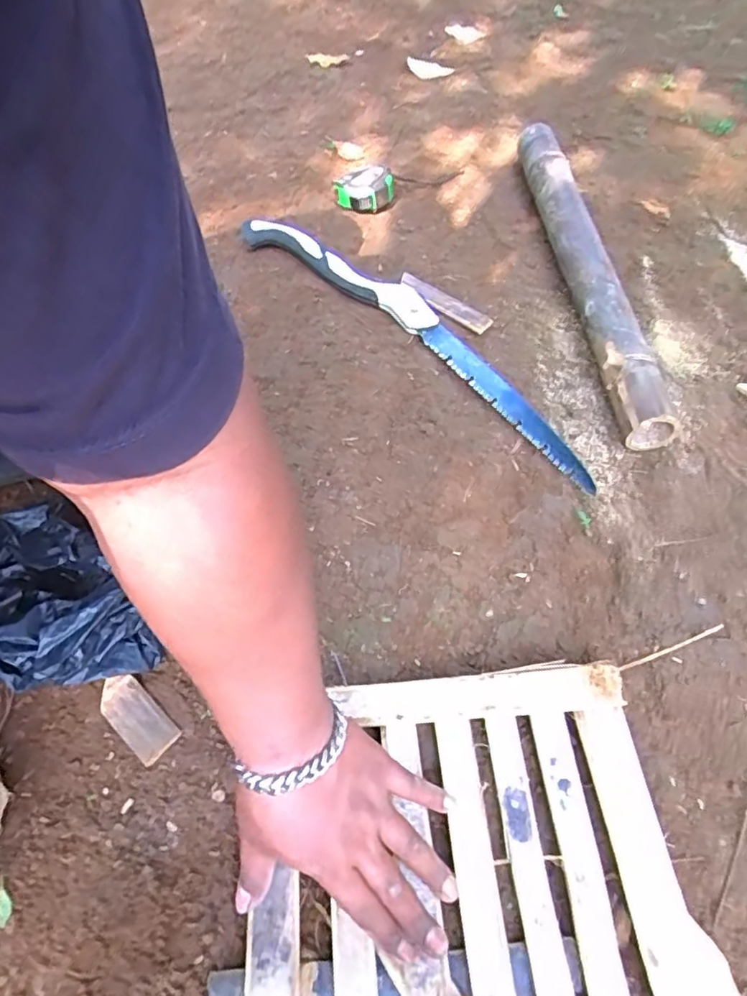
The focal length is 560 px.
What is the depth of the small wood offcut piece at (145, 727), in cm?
46.6
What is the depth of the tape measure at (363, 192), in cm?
82.3
